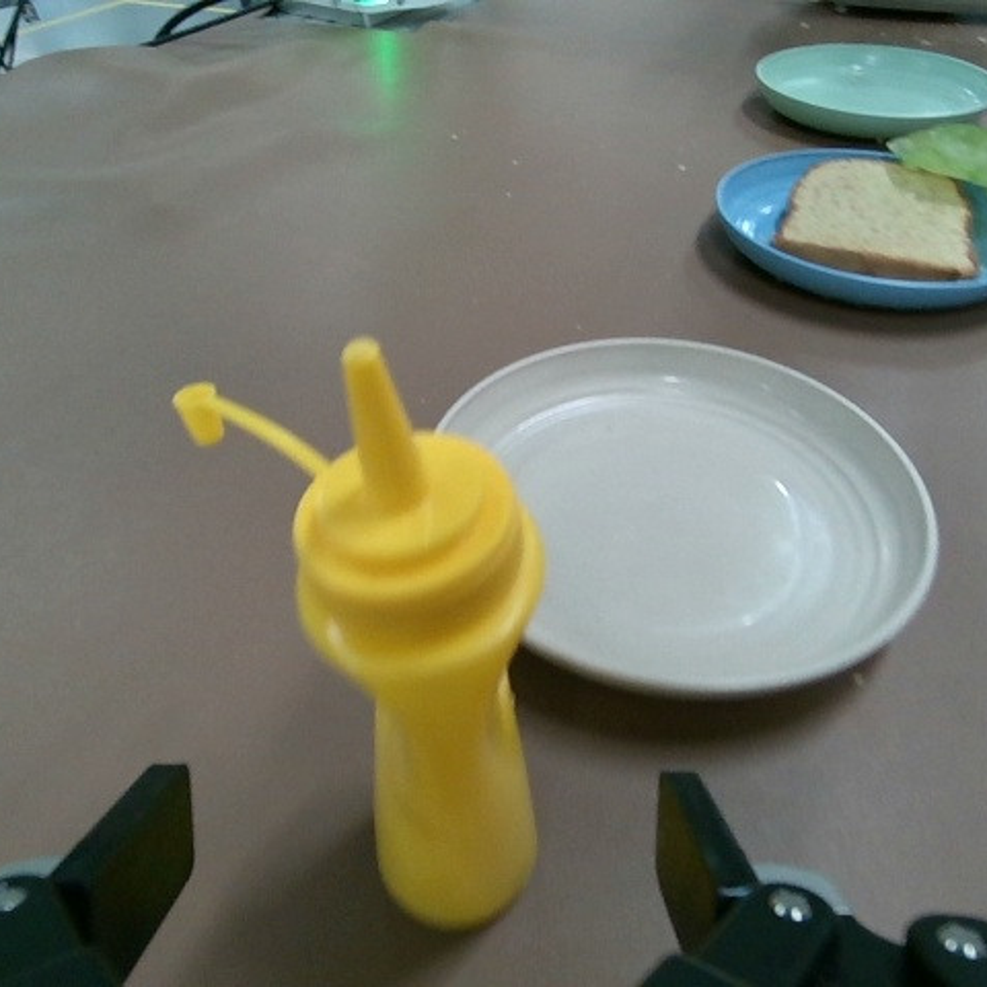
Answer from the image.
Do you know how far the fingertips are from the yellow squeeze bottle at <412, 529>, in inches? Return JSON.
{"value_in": 2.7}

